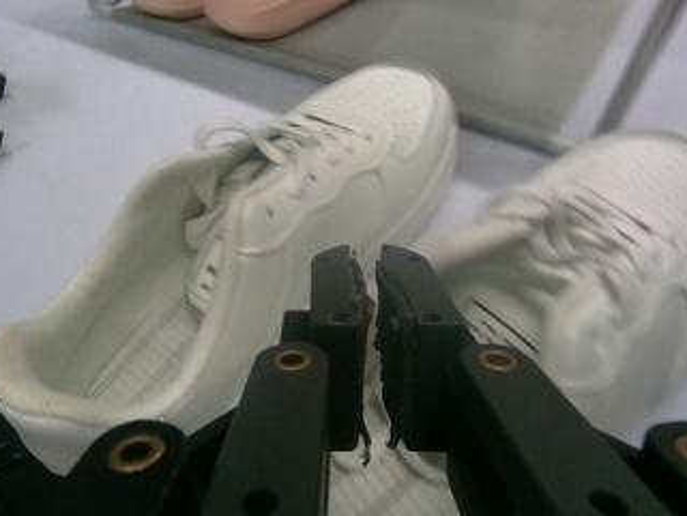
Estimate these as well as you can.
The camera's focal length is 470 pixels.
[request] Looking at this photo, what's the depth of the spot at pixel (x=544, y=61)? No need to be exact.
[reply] 351 millimeters.
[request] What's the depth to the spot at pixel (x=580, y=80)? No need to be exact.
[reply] 336 millimeters.
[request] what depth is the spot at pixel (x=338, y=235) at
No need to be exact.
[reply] 198 millimeters.
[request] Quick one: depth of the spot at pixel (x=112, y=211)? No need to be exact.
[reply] 307 millimeters.
